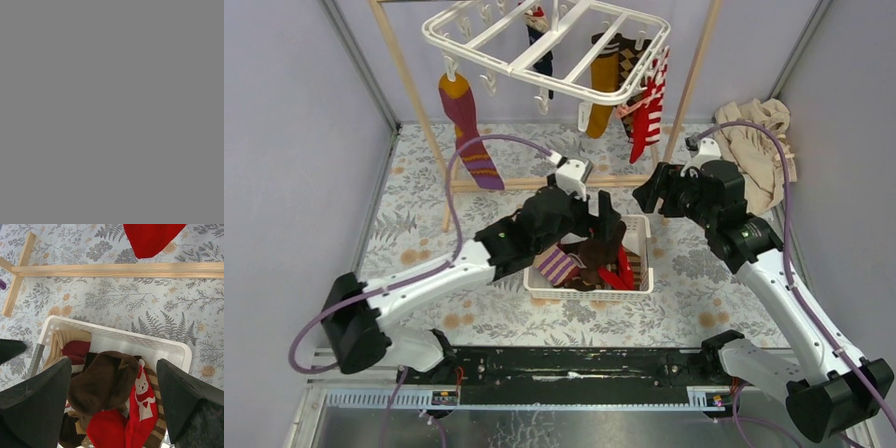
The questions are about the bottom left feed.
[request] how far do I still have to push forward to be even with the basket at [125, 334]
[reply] 5.6 in
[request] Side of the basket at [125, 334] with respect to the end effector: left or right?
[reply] right
